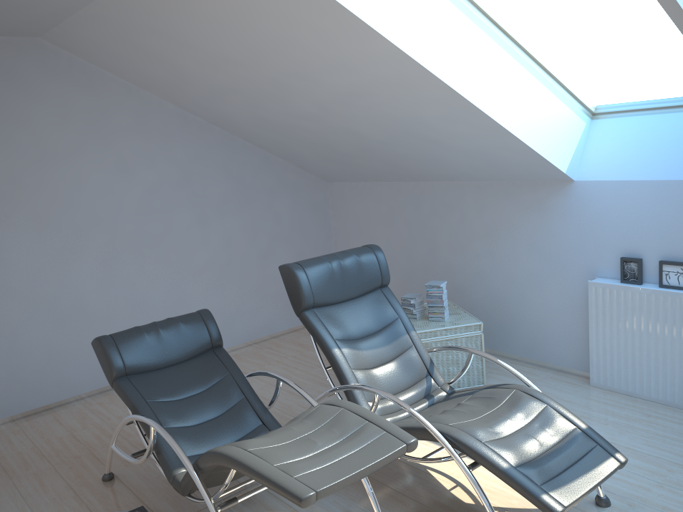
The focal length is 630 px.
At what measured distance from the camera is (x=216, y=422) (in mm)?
3585

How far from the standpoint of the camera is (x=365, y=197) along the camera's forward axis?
642cm

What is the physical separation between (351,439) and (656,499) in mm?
1724

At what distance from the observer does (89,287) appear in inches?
209

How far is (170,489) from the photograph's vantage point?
379 centimetres

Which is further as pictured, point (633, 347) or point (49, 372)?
point (49, 372)

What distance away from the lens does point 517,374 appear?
353cm

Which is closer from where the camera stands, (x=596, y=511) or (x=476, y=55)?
(x=596, y=511)

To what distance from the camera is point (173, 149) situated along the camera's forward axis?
5.69 metres

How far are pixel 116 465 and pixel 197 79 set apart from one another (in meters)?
2.82

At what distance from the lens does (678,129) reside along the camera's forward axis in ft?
13.8

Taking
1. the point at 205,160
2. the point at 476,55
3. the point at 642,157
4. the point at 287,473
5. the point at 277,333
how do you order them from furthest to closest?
the point at 277,333 → the point at 205,160 → the point at 642,157 → the point at 476,55 → the point at 287,473

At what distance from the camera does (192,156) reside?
582 centimetres

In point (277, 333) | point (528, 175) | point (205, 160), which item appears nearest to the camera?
point (528, 175)

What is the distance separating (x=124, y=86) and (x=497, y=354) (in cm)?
392

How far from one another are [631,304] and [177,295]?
3.79m

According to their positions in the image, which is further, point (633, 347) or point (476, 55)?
point (633, 347)

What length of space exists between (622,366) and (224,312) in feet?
11.6

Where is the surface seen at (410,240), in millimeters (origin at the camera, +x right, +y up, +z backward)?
(657, 150, -6041)

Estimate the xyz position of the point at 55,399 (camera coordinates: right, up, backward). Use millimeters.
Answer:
(-2356, -1185, -5220)

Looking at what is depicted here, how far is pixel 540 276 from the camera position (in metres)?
5.01

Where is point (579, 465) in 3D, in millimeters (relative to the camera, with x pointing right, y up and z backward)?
(1107, -972, -2961)

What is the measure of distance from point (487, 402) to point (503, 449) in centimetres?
46
